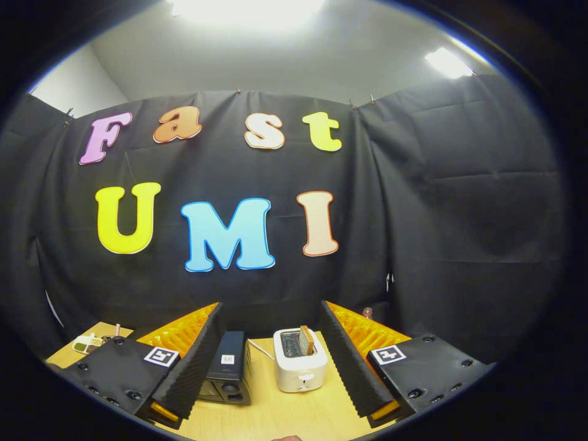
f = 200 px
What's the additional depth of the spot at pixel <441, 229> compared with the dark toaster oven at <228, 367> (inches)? 14.5
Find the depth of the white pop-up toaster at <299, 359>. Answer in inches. 14.0
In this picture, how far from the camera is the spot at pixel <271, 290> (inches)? 29.5
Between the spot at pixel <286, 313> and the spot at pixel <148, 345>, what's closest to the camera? spot at pixel <148, 345>
